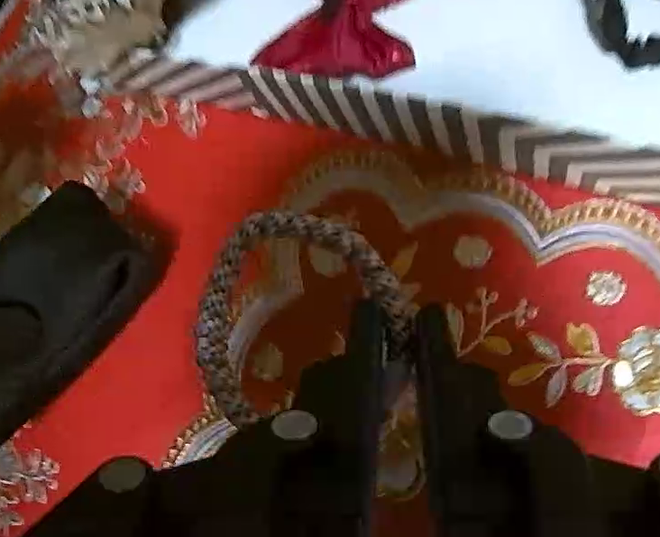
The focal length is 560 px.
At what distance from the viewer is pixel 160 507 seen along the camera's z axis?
75 mm

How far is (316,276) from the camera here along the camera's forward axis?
19.0 centimetres

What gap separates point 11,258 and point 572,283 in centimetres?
18.8

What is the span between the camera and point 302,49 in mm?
204

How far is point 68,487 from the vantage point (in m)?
0.191

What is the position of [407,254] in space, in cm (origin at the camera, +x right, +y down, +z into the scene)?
(2.5, -0.5, 18.2)

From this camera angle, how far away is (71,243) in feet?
0.575

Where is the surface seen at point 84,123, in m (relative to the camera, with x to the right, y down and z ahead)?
(-0.128, -0.069, 0.258)

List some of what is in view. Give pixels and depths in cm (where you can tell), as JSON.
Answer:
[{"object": "striped tray", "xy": [505, 145], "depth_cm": 16.1}, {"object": "braided bracelet", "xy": [225, 280]}, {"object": "red satin bow", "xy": [361, 1], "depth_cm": 20.7}, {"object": "black scrunchie", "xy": [649, 10], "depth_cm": 18.0}]

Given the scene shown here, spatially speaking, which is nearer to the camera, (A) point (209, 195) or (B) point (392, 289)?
(B) point (392, 289)

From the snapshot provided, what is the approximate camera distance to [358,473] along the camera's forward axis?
0.081 meters

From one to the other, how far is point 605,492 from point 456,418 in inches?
1.11

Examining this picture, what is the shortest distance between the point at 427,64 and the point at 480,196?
2.41 inches

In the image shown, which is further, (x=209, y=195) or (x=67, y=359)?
(x=209, y=195)

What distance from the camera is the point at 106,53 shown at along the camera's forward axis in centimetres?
20.6

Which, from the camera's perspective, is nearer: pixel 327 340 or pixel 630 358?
pixel 630 358

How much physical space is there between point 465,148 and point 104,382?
6.31 inches

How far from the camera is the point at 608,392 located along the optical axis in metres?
0.147
